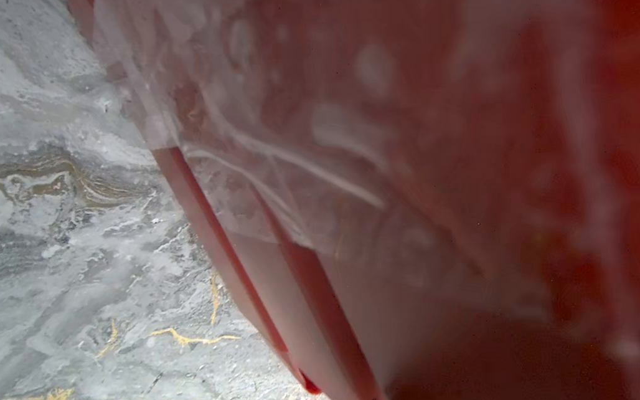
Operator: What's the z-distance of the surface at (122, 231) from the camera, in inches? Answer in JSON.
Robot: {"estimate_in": 8.8}
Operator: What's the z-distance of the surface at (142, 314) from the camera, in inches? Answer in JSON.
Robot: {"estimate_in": 9.1}
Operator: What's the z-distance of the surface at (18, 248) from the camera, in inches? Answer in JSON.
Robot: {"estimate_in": 8.2}
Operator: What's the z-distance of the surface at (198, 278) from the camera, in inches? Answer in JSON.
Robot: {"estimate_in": 9.5}
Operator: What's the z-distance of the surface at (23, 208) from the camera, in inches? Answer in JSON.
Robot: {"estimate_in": 8.2}
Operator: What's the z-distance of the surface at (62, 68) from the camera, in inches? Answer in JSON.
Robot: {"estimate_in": 8.2}
